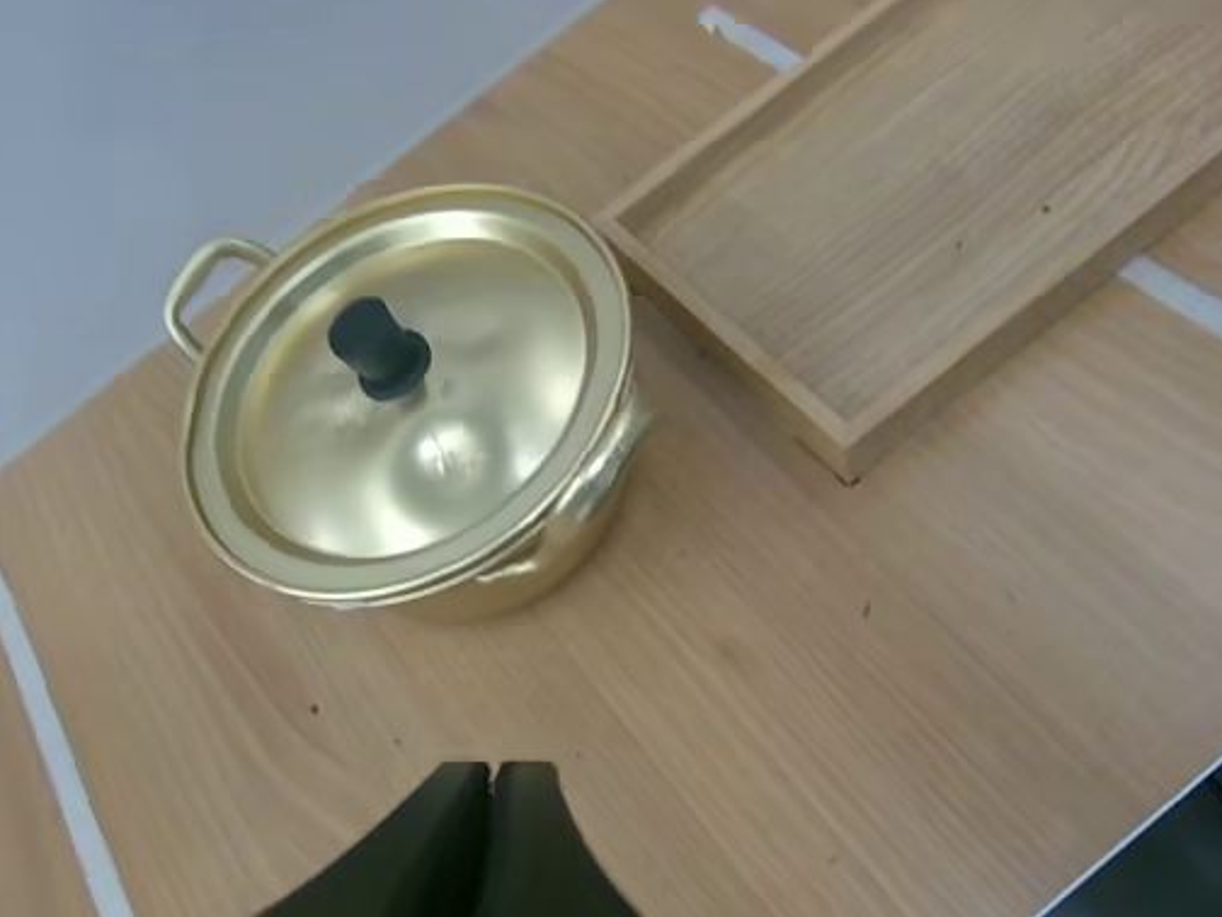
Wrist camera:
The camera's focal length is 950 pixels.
The black knob — how long is it? Round it.
The real-world length of the black knob comes to approximately 3 centimetres.
Can I get the width of the black knob? Round it.
Width-wise, the black knob comes in at 2 centimetres.
What's the straight distance from the black knob at (x=384, y=345) over to the table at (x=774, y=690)? Round it.
Straight-line distance, the black knob to the table: 16 centimetres.
Give me the range from the camera to the table. Round it.
The camera sees the table at a depth of 29 centimetres.
